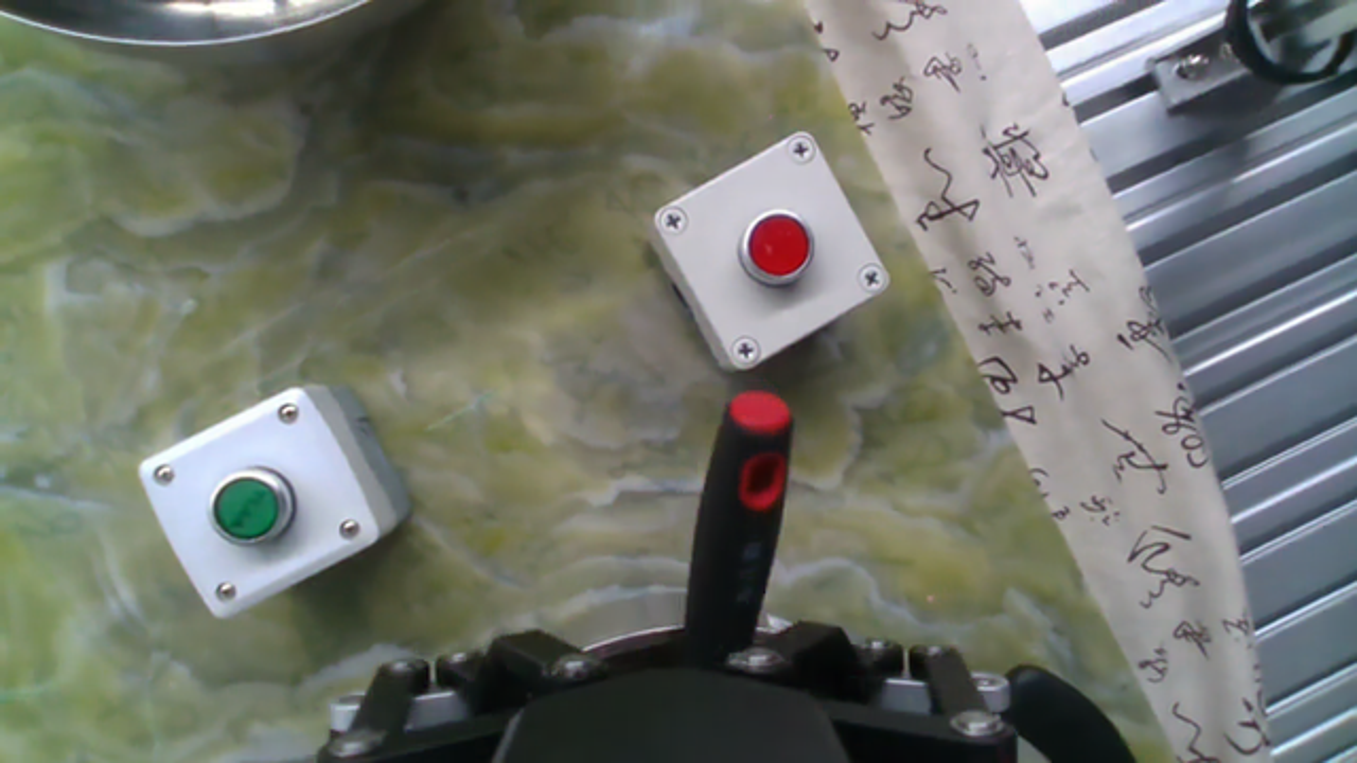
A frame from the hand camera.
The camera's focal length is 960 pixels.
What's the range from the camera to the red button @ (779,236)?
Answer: 37.3 cm.
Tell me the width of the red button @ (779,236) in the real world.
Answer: 2.5 cm.
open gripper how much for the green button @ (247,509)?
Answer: 2.4 cm.
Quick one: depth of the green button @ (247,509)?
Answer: 36.6 cm.
